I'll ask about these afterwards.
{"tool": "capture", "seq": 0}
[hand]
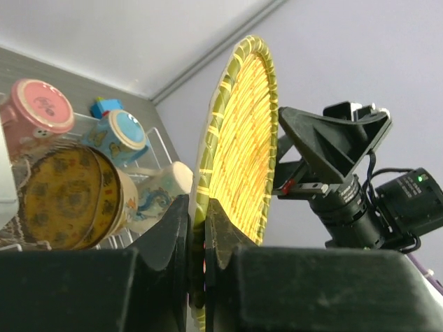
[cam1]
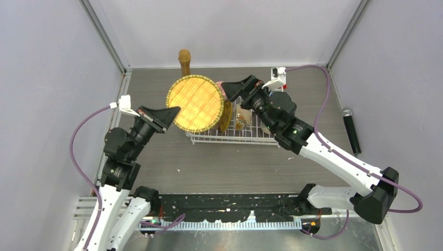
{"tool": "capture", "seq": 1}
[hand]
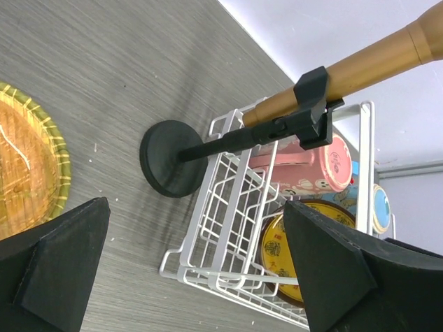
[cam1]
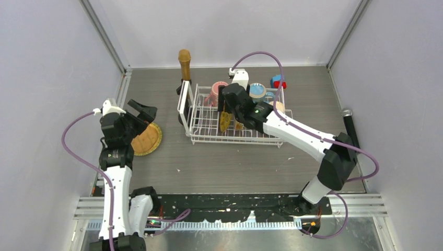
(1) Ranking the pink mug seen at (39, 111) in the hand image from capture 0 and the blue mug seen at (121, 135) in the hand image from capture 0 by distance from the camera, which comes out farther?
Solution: The blue mug
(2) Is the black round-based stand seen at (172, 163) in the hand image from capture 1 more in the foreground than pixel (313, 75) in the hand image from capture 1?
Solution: Nope
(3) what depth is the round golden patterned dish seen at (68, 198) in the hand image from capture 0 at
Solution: 39.5 centimeters
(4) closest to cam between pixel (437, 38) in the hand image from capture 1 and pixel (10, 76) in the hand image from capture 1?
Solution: Pixel (437, 38) in the hand image from capture 1
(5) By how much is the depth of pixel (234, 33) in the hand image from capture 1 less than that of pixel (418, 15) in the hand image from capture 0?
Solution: 18.0 centimeters
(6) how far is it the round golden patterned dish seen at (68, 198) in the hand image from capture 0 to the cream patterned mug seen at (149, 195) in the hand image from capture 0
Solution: 15.8 centimeters
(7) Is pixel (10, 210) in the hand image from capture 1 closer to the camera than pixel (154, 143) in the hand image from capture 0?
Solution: Yep
